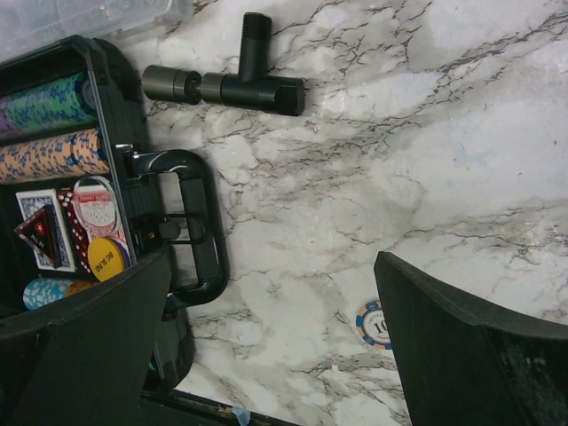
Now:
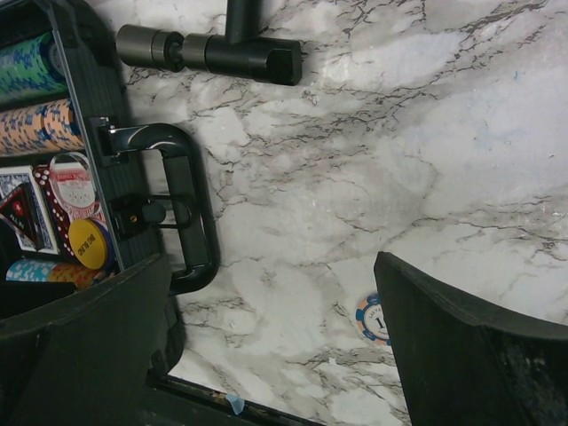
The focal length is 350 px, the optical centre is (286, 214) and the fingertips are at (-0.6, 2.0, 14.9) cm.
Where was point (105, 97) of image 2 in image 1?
[129, 127]
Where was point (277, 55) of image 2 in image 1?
[284, 91]
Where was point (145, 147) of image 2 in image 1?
[164, 171]
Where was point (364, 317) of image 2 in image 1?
[364, 323]
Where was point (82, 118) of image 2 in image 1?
[109, 145]
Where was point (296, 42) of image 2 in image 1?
[300, 79]
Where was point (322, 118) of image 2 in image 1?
[322, 144]
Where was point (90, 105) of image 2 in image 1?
[117, 133]
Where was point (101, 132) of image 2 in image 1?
[125, 158]
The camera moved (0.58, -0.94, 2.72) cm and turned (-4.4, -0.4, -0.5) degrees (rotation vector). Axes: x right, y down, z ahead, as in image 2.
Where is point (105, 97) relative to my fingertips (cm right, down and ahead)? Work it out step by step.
Match in image 1: (129, 127)
Lens distortion: small
Without the rotation = (129, 127) rotated by (4.4, 0.4, 0.5) degrees = (129, 97)
Shift in x = 129 - 105 = 24 px
Pixels from centre = 129 - 286 = -157 px
Depth = (focal length * move right - pixels from centre * move ahead) / shift = (350 * 0.58 - (-157) * 2.72) / 24 = (203 - (-427.04)) / 24 = 630.04 / 24 = 26.3 cm
Right of the camera: about -13.9 cm
Down from the camera: about -8.9 cm
Offset = (right, down, depth) - fingertips = (-13.9, -8.9, 26.3) - (-0.6, 2.0, 14.9) = (-13.3, -10.9, 11.4) cm
If I closed now, would that point be between the fingertips? no
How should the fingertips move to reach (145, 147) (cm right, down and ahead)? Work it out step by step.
Match in image 1: (164, 171)
Lens distortion: small
Without the rotation = (164, 171) rotated by (4.4, 0.4, 0.5) degrees = (166, 142)
Shift in x = 166 - 145 = 21 px
Pixels from centre = 166 - 286 = -120 px
Depth = (focal length * move right - pixels from centre * move ahead) / shift = (350 * 0.58 - (-120) * 2.72) / 21 = (203 - (-326.4)) / 21 = 529.4 / 21 = 25.2 cm
Right of the camera = (x - centre x) * depth / focal length = (145 - 286) * 25.2 / 350 = -10.2 cm
Down from the camera = (y - centre y) * depth / focal length = (147 - 214) * 25.2 / 350 = -4.8 cm
Offset = (right, down, depth) - fingertips = (-10.2, -4.8, 25.2) - (-0.6, 2.0, 14.9) = (-9.6, -6.8, 10.3) cm
If I closed now, would that point be between the fingertips? no
